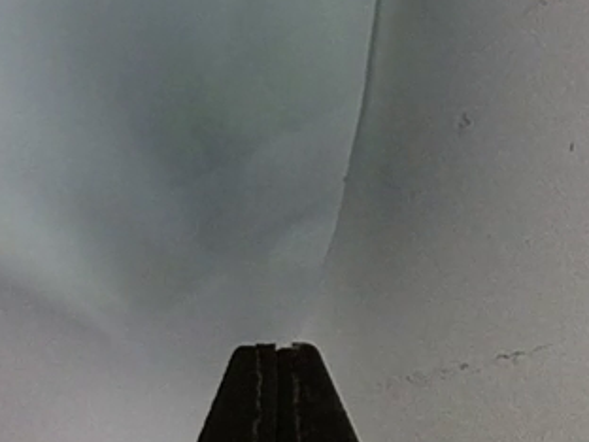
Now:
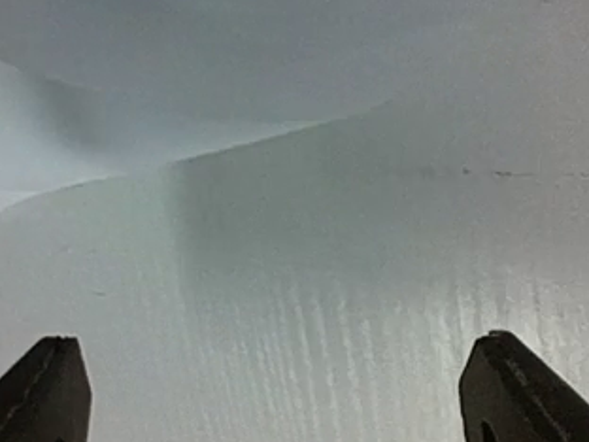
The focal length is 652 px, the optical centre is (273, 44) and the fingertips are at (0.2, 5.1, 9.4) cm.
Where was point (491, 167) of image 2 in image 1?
[495, 350]
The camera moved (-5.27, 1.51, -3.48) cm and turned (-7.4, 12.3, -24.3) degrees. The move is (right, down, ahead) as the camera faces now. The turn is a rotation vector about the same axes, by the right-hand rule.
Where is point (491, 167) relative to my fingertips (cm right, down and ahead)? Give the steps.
In image 1: (495, 350)
Lens distortion: large, but it has little effect on this depth
With the camera's turn undone = (495, 350) rotated by (7.4, -12.3, 24.3) degrees = (229, 278)
Shift in x = 229 - 491 = -262 px
Pixels from centre = 229 - 273 = -44 px
Depth = (focal length * move right - pixels from centre * move ahead) / shift = (652 * (-5.27) - (-44) * (-3.48)) / (-262) = (-3436.04 - 153.12) / (-262) = -3589.16 / (-262) = 13.7 cm
Right of the camera: about 4.8 cm
Down from the camera: about 2.7 cm
From the fingertips = (right, down, depth) - fingertips = (4.8, 2.7, 13.7) - (0.2, 5.1, 9.4) = (4.6, -2.4, 4.3) cm
Is that point where the fingertips would close? no
